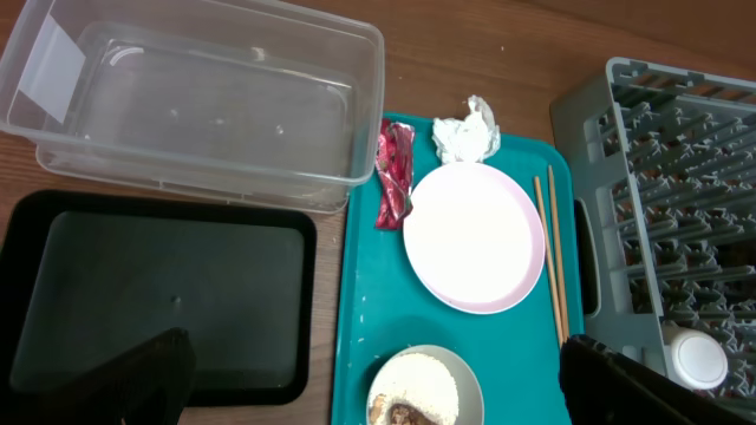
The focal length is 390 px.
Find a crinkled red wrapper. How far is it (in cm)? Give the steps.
Position in the image: (397, 133)
Endpoints: (392, 229), (395, 123)
Size in pixels = √((395 - 392)² + (229 - 123)²) = 106 px
Real size ≈ 12.9 cm
Depth = focal length × real size / size in pixels = 390 × 12.9 / 106 = 47.5 cm
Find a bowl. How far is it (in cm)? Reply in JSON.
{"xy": [468, 387], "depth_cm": 40.1}
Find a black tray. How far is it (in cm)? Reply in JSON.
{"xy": [135, 267], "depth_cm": 38.1}
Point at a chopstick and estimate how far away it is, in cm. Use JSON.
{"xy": [536, 181], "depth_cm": 52.3}
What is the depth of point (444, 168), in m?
0.478
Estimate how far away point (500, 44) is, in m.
0.587
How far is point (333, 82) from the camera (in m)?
0.486
